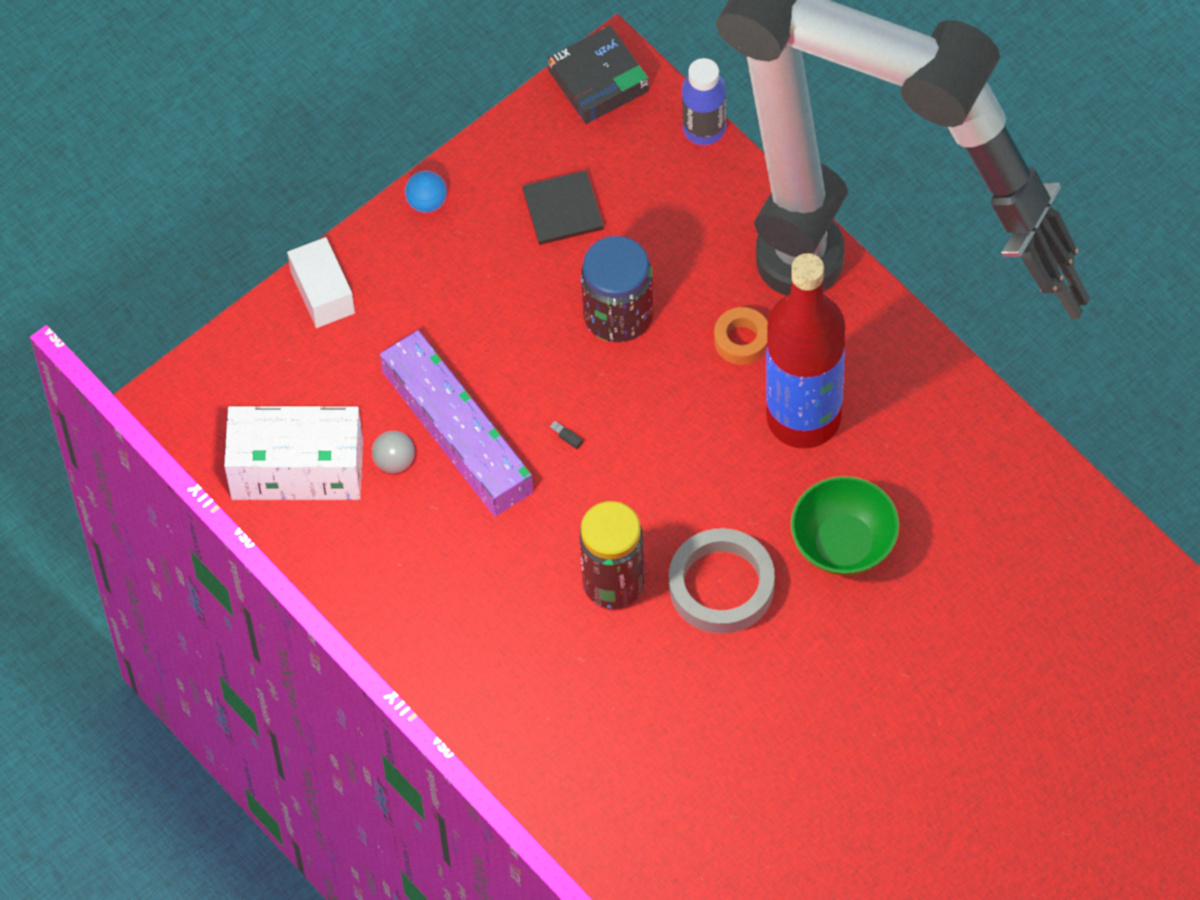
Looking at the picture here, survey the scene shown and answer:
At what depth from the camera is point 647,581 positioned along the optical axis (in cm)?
476.8

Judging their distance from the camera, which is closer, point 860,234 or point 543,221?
point 543,221

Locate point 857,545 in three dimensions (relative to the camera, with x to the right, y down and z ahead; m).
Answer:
(0.255, 0.095, 4.776)

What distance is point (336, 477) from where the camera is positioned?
4.775 meters

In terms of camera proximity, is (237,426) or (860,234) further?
(860,234)

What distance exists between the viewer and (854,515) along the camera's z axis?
4.791 metres

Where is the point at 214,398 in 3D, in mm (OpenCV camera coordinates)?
(-390, -52, 4875)

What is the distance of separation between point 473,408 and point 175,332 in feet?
2.878

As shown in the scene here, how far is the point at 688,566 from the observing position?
4768 millimetres

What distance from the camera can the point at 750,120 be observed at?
18.764 ft

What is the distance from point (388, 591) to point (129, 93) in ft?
3.910

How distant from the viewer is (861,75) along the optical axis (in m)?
5.744

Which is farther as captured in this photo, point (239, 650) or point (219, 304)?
point (219, 304)

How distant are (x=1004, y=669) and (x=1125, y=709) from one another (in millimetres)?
124

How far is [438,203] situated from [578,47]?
0.765ft

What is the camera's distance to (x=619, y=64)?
5.013m

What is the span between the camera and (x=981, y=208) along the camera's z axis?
5.656 metres
